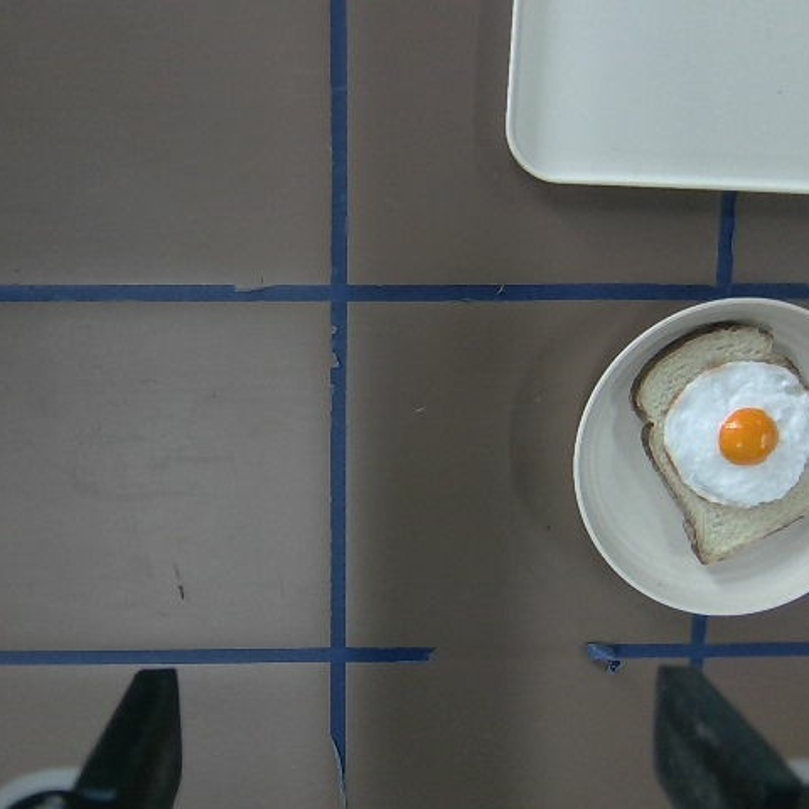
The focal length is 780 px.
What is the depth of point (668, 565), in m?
0.505
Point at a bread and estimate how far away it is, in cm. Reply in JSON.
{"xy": [718, 530], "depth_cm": 49.3}
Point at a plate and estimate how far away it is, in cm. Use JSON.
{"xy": [632, 518], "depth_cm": 50.3}
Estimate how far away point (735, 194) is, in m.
0.482
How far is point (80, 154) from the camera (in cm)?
47.3
